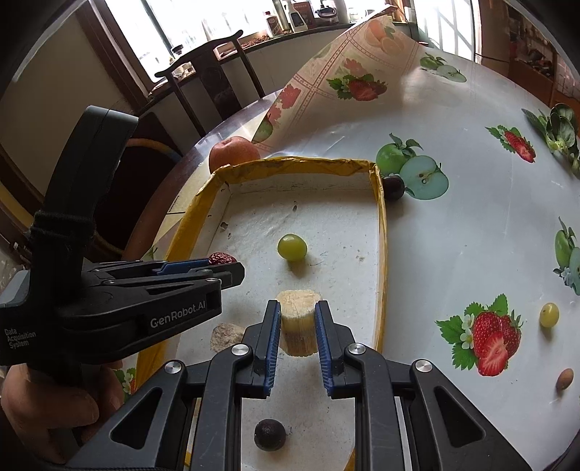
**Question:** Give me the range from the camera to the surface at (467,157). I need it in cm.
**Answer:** Around 18.9 centimetres

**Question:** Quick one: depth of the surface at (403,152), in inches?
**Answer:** Around 8.9 inches

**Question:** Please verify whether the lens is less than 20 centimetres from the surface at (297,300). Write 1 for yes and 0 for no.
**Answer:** 1

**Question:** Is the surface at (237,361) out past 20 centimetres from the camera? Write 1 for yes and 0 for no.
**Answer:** 0

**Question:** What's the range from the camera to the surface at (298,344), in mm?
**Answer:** Around 118 millimetres

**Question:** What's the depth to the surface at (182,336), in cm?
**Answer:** Around 19.6 centimetres

